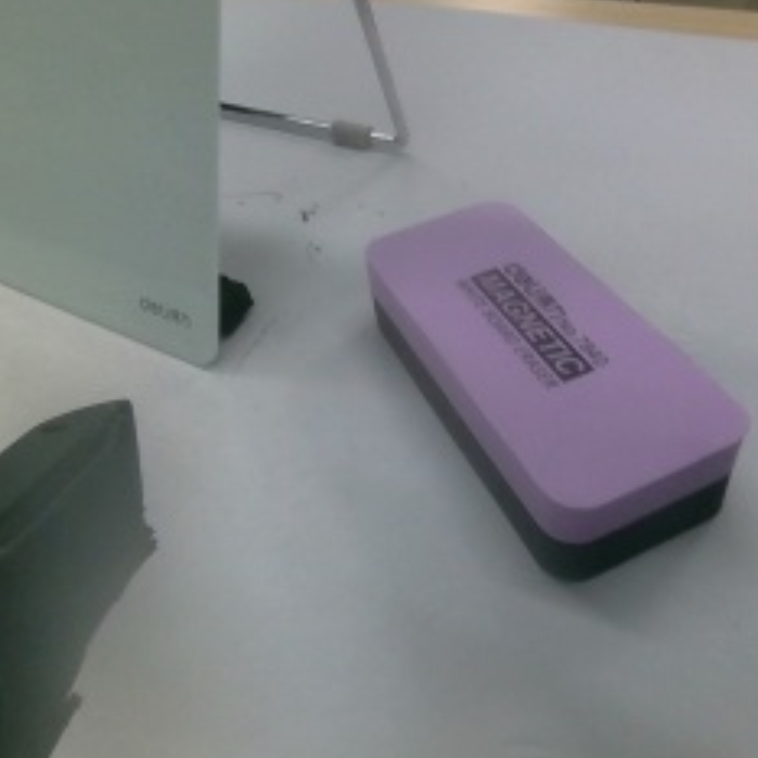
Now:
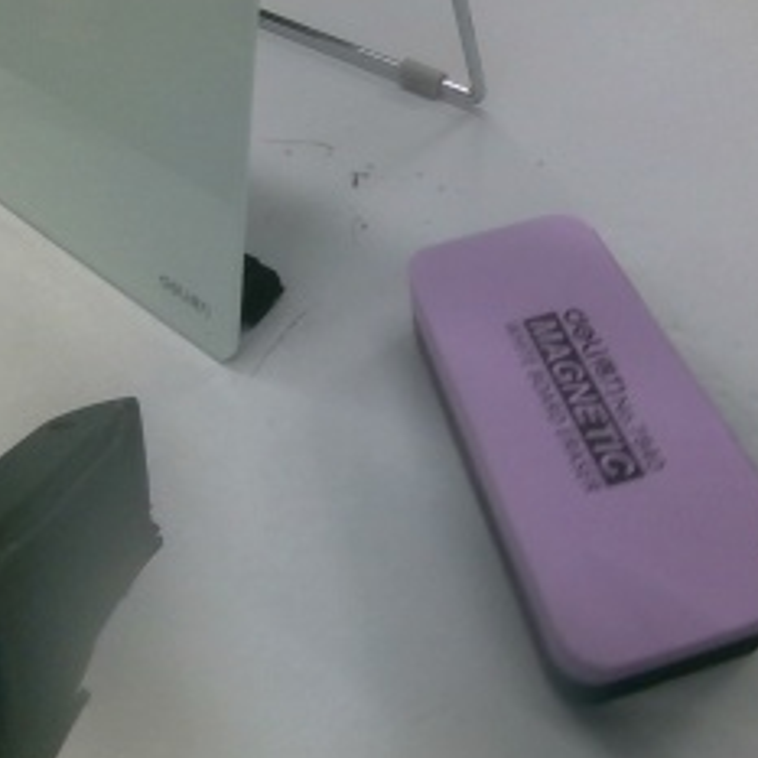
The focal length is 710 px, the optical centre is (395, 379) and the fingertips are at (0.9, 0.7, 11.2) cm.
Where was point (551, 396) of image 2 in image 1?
[504, 326]
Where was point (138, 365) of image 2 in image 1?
[124, 380]
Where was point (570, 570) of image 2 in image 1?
[544, 444]
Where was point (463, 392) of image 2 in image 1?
[428, 333]
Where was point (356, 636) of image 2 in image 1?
[359, 563]
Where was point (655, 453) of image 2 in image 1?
[599, 353]
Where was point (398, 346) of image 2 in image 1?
[362, 334]
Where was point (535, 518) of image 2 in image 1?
[507, 413]
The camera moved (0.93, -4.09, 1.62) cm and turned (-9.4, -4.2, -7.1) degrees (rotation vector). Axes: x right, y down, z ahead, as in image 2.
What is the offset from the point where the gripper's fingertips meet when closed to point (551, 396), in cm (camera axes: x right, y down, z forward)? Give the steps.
Match in image 1: (504, 326)
Lens distortion: small
Without the rotation = (504, 326) rotated by (9.4, 4.2, 7.1) degrees = (575, 223)
Parallax in y = 223 − 396 = -173 px
Pixels from centre = 223 − 379 = -156 px
Depth = (focal length × move down − pixels from centre × move ahead) ÷ parallax = (710 × (-4.09) − (-156) × 1.62) ÷ (-173) = (-2903.9 − (-252.72)) ÷ (-173) = -2651.18 ÷ (-173) = 15.3 cm
Right of the camera = (x − centre x) × depth ÷ focal length = (551 − 395) × 15.3 ÷ 710 = 3.4 cm
Down from the camera = (y − centre y) × depth ÷ focal length = (396 − 379) × 15.3 ÷ 710 = 0.4 cm
From the fingertips = (right, down, depth) − fingertips = (3.4, 0.4, 15.3) − (0.9, 0.7, 11.2) = (2.5, -0.3, 4.1) cm
Would closing now pinch that exact spot? no
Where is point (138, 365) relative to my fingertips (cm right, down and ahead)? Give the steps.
Match in image 1: (124, 380)
Lens distortion: small
Without the rotation = (124, 380) rotated by (9.4, 4.2, 7.1) degrees = (187, 234)
Parallax in y = 234 − 365 = -131 px
Pixels from centre = 234 − 379 = -145 px
Depth = (focal length × move down − pixels from centre × move ahead) ÷ parallax = (710 × (-4.09) − (-145) × 1.62) ÷ (-131) = (-2903.9 − (-234.9)) ÷ (-131) = -2669 ÷ (-131) = 20.4 cm
Right of the camera = (x − centre x) × depth ÷ focal length = (138 − 395) × 20.4 ÷ 710 = -7.4 cm
Down from the camera = (y − centre y) × depth ÷ focal length = (365 − 379) × 20.4 ÷ 710 = -0.4 cm
From the fingertips = (right, down, depth) − fingertips = (-7.4, -0.4, 20.4) − (0.9, 0.7, 11.2) = (-8.3, -1.1, 9.2) cm
Would closing now pinch that exact spot? no
